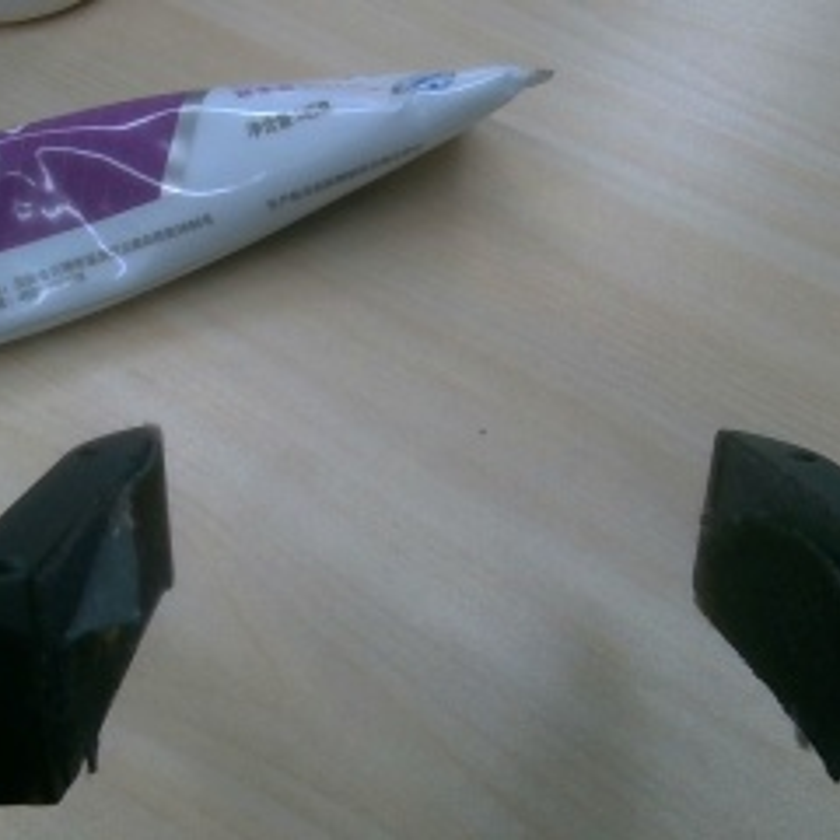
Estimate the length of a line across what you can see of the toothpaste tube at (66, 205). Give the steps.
Physical span ≈ 3.5 cm
Endpoints: (41, 125), (98, 305)
Apparent span = √((98 − 41)² + (305 − 125)²) = 189 px
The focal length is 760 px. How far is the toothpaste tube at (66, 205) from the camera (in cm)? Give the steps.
Distance = focal length × physical span / apparent span = 760 × 3.5 / 189 = 14.1 cm
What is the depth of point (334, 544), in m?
0.134
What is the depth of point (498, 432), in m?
0.144
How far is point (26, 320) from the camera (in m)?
0.142
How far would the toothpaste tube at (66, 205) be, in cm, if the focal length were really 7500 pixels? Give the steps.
Distance = focal length × physical span / apparent span = 7500 × 3.5 / 189 = 138.9 cm
